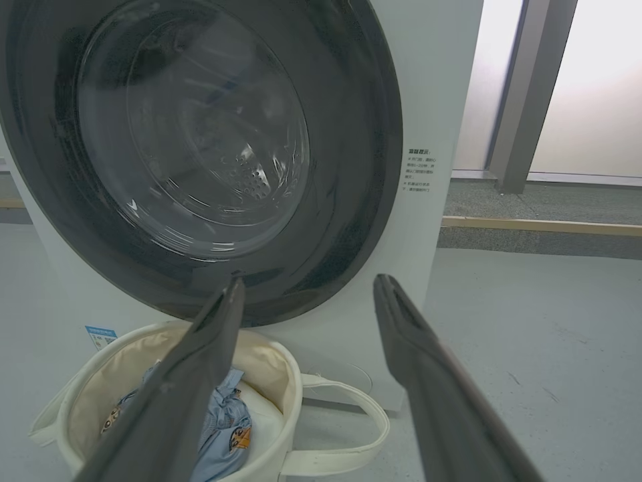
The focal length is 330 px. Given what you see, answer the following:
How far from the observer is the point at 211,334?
8.3 cm

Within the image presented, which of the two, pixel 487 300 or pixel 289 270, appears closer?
pixel 289 270

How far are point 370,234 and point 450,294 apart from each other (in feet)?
2.223

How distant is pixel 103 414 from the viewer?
1.460 ft

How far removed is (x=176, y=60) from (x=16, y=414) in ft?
2.416

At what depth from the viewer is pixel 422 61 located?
1.064 ft

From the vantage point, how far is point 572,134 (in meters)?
1.303

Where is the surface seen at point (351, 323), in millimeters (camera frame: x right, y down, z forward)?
(45, 125, 501)

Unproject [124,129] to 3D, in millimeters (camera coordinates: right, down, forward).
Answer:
(-273, -155, 441)

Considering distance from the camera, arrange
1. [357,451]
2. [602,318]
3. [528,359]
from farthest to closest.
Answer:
[602,318], [528,359], [357,451]

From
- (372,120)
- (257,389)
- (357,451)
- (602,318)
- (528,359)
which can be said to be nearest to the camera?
(372,120)

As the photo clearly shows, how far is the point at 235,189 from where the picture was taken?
0.467 meters

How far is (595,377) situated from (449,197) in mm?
729

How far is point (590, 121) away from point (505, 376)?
1.137 m

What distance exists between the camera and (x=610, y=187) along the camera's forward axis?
52.26 inches

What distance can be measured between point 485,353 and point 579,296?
405 millimetres

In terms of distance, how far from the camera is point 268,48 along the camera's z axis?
0.341 meters

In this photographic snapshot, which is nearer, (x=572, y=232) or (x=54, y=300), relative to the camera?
(x=54, y=300)

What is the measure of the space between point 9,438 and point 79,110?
61.7 centimetres

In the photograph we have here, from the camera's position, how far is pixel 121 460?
0.175 ft

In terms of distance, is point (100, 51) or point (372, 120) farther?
point (100, 51)

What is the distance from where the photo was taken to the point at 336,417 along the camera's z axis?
61.3cm

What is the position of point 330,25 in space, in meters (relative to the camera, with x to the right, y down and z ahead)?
(0.008, -0.190, 0.288)
